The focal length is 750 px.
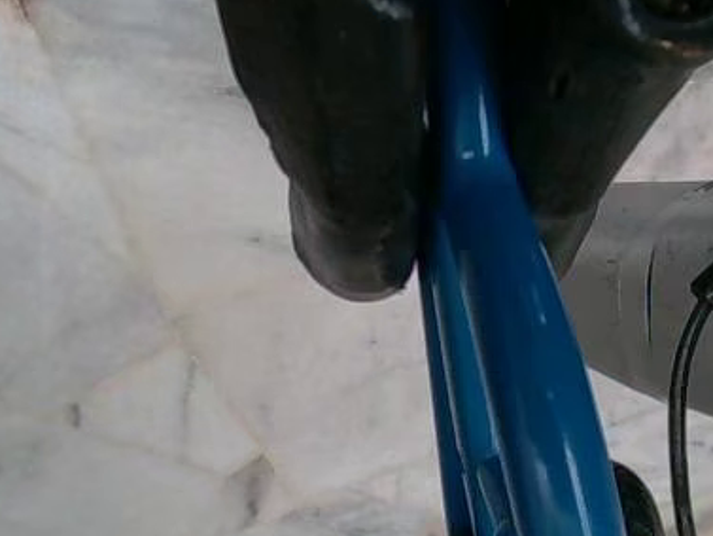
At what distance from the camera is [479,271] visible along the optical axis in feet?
0.213

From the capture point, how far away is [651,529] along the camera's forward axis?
78 millimetres

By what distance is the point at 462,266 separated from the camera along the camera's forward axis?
6.7cm

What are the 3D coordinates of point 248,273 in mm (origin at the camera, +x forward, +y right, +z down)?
(853, -120, 7)

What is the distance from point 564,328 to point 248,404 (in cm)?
88.7

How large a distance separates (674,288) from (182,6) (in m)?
0.608

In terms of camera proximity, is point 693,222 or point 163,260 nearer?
point 693,222

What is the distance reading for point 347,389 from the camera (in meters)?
0.936

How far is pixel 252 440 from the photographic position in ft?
3.101

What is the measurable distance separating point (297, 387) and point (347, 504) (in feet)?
0.680

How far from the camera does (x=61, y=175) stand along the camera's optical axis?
0.774 meters

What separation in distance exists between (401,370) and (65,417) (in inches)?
15.83

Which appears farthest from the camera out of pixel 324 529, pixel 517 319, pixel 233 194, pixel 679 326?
pixel 324 529

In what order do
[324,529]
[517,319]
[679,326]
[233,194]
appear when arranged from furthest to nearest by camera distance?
[324,529], [233,194], [679,326], [517,319]

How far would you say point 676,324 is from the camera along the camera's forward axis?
10.05 inches

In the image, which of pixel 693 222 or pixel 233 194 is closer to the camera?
pixel 693 222

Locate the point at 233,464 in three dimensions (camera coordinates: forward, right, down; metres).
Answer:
(0.955, -0.157, 0.252)

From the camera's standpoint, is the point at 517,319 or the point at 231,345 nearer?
the point at 517,319

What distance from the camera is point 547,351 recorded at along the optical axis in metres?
0.061

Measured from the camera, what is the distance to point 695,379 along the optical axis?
258 millimetres

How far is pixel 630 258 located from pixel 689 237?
0.086 ft

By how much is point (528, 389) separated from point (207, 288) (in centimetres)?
81.0

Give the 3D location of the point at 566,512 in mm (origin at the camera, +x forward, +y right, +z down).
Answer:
(59, 17, 20)
